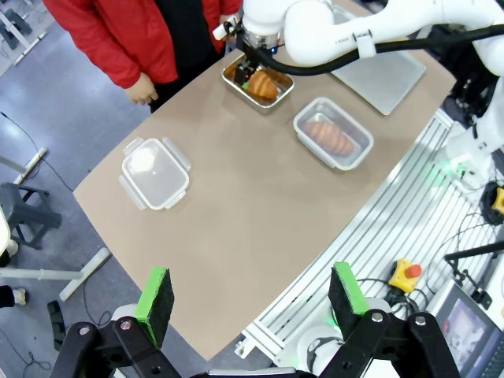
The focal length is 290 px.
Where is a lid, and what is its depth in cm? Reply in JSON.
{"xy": [154, 173], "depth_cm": 72.7}
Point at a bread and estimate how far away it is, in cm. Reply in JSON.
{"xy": [326, 134], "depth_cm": 72.3}
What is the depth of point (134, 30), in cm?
59.8
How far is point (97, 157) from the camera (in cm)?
172.3
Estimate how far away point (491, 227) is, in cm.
79.2
